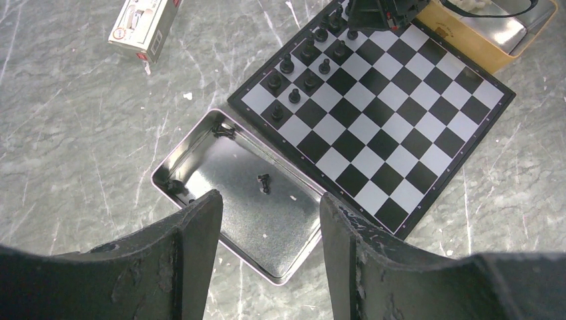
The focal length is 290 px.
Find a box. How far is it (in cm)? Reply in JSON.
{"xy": [144, 21], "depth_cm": 38.0}
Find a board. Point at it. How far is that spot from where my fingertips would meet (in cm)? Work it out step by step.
Where the fingertips would meet: pixel (270, 195), depth ~ 14.9 cm
Board: pixel (382, 130), depth ~ 37.7 cm
Ahead = object depth - fingertip depth = 37.7 - 14.9 = 22.8 cm
Right of the fingertips ~ 13.7 cm
Down from the fingertips ~ -5.9 cm
Distance = sqrt(ahead**2 + right**2 + down**2) = sqrt(22.8**2 + 13.7**2 + (-5.9)**2) = 27.2 cm
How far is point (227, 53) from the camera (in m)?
0.412
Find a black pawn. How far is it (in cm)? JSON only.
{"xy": [288, 66], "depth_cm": 38.4}
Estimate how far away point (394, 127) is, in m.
0.378
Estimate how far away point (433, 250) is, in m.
0.361
